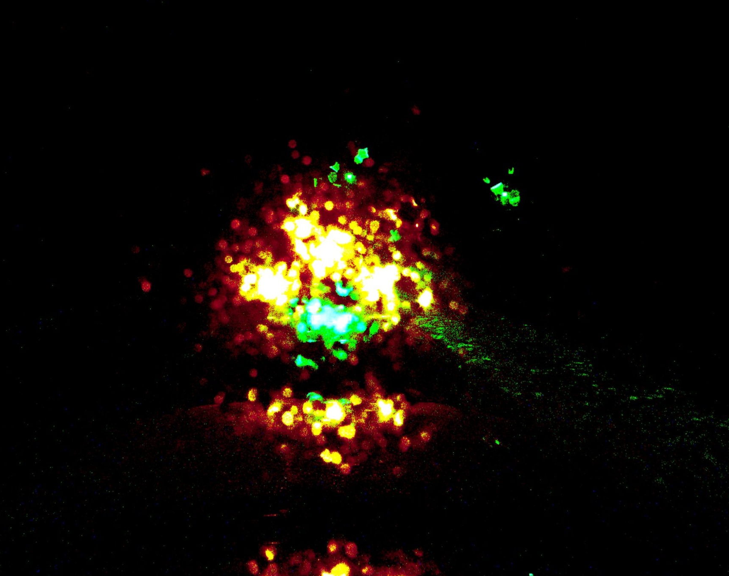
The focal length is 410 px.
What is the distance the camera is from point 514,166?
1657cm

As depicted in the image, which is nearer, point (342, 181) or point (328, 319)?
point (328, 319)

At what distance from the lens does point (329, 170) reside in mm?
48254

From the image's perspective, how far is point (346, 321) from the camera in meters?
5.02

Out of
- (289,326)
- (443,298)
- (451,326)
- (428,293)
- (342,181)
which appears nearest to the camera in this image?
(289,326)

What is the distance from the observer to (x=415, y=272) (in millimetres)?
16171

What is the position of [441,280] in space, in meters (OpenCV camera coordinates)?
(2.23, -0.22, 12.62)

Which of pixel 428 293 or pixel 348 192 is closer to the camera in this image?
pixel 428 293

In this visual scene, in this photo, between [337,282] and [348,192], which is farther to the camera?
[348,192]

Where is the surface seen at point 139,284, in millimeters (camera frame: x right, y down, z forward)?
(-9279, -73, 16133)

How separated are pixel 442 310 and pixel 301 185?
43355 mm

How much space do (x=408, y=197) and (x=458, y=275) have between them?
16.6 meters

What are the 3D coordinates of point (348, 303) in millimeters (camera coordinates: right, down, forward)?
(-196, 182, 5051)

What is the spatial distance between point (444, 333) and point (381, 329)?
1.91m

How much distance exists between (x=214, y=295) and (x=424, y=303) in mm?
6954

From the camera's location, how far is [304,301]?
5015mm

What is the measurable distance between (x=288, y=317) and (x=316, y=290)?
17.9 inches

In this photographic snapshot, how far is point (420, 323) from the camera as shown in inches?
295

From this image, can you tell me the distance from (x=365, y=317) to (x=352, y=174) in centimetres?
4549

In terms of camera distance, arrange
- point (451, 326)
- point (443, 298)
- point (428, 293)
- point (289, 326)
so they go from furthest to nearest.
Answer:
point (428, 293) > point (443, 298) > point (451, 326) > point (289, 326)

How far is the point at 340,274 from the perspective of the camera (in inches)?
198

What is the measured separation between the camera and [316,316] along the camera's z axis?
16.3ft

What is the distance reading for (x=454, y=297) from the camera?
10501mm
